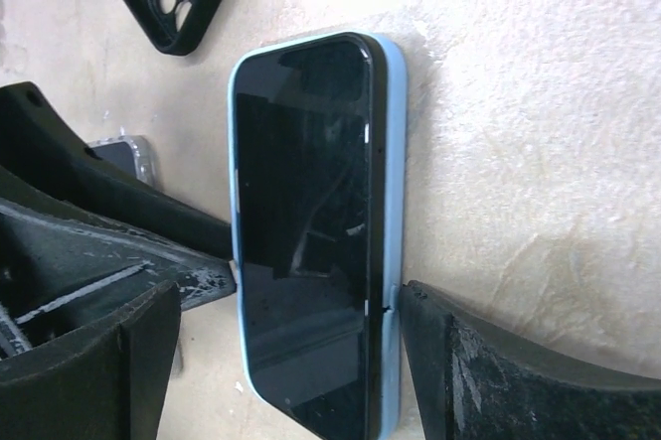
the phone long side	14.5 centimetres
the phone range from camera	13.8 centimetres
